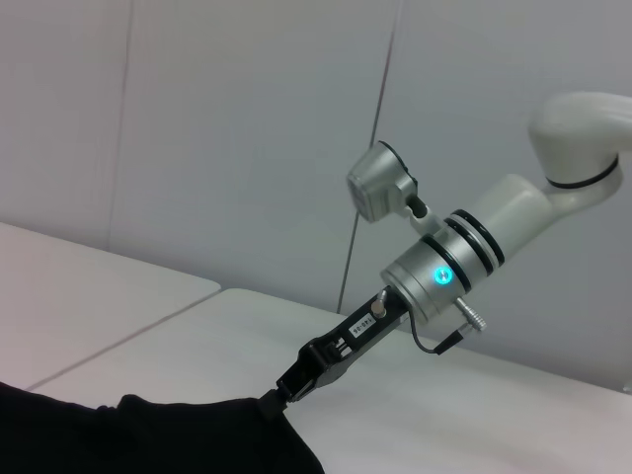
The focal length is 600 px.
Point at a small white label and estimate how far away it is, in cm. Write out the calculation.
Pixel: (367, 321)
Opposite edges: (351, 334), (372, 317)
Size in pixels = √((372 - 351)² + (334 - 317)²) = 27 px
Actual size ≈ 2.1 cm
Depth = focal length · actual size / size in pixels = 600 · 2.1 / 27 = 46.7 cm
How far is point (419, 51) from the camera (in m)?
0.80
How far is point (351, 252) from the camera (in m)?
0.87
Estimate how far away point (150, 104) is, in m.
0.91
